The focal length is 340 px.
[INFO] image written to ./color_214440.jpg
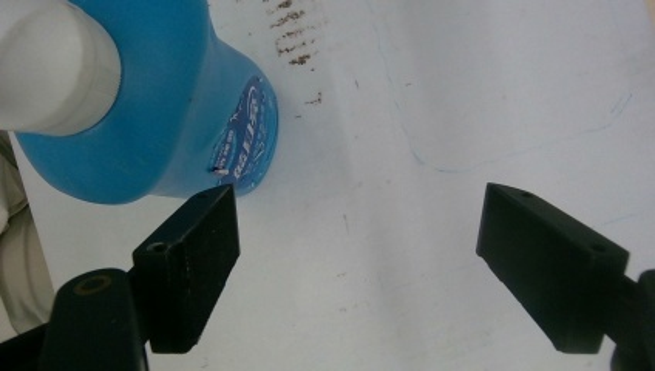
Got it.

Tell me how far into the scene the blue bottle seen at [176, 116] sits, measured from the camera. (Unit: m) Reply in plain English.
I'd say 0.100 metres.
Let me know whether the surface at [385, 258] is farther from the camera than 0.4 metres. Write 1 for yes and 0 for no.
0
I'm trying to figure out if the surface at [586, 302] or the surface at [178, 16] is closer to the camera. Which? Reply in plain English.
That would be the surface at [586, 302].
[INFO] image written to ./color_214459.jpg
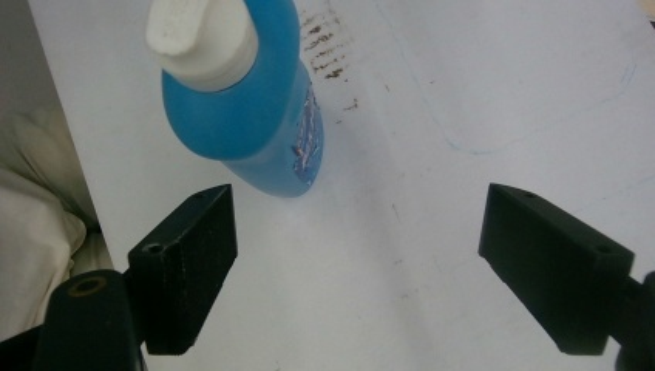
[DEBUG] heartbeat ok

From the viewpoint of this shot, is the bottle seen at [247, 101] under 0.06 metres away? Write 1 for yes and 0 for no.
0
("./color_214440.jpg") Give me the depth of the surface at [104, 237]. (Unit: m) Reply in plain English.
Somewhere near 0.260 metres.
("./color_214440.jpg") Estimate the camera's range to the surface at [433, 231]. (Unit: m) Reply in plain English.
Somewhere near 0.256 metres.
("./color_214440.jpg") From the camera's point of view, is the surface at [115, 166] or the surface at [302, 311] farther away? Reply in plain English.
The farther one is the surface at [302, 311].
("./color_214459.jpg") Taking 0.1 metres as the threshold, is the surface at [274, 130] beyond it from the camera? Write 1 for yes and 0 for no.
1
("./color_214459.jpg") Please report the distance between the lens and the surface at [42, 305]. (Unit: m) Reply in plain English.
Somewhere near 0.368 metres.
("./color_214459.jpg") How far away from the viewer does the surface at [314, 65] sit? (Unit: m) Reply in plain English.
It's 0.293 metres away.
